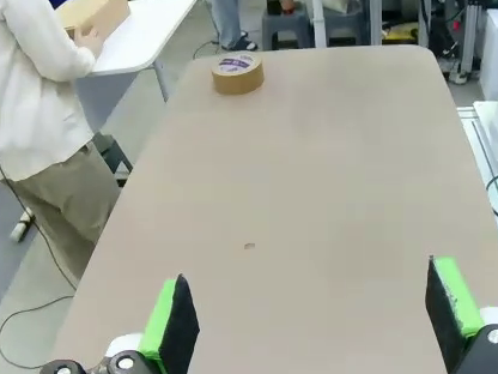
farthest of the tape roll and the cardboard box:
The cardboard box
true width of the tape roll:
10.4 cm
